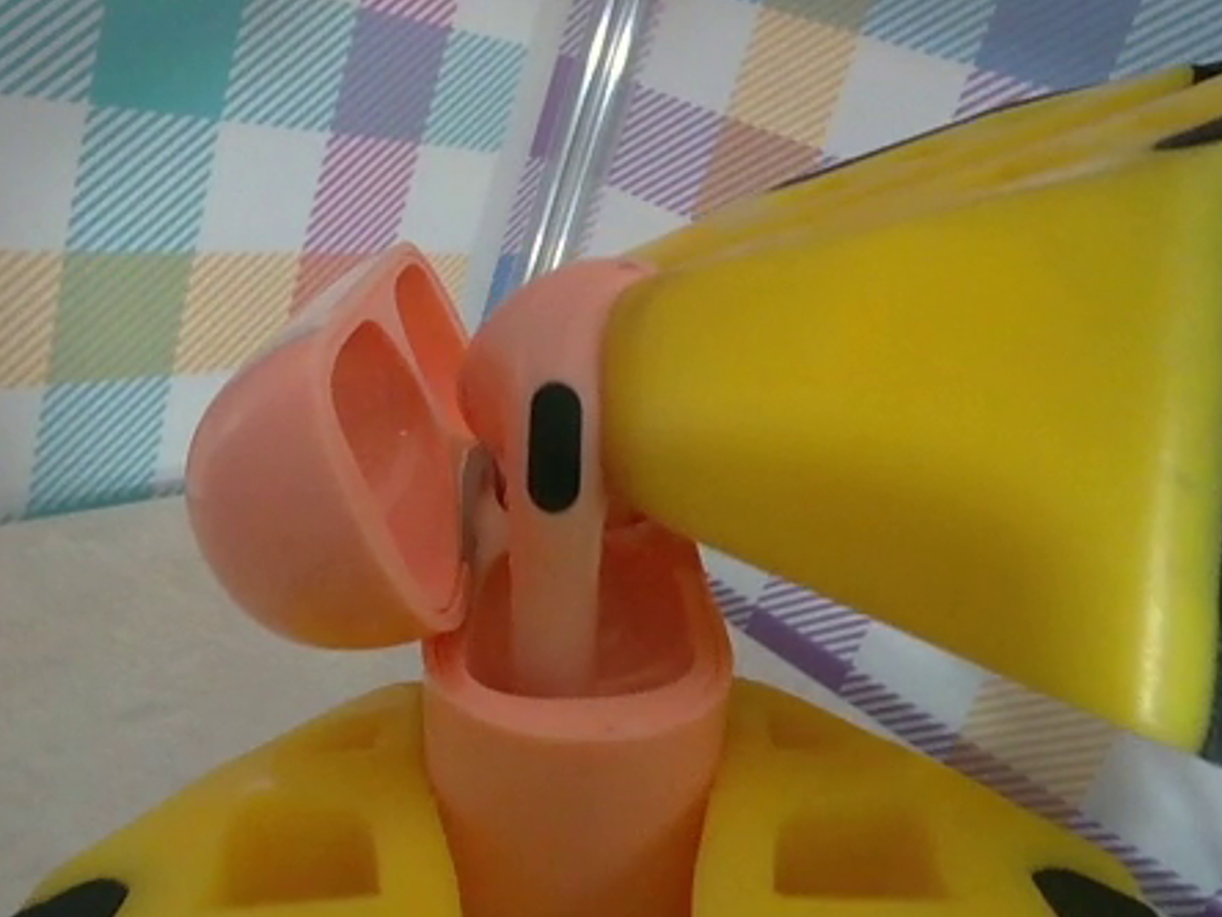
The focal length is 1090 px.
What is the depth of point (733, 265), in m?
0.067
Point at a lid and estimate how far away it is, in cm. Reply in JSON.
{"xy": [323, 486], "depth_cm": 6.4}
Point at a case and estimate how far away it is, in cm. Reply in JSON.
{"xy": [568, 747], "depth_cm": 6.3}
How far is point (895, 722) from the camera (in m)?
0.805
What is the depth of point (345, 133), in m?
0.762
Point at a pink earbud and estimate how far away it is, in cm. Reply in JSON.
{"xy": [543, 408], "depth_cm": 7.0}
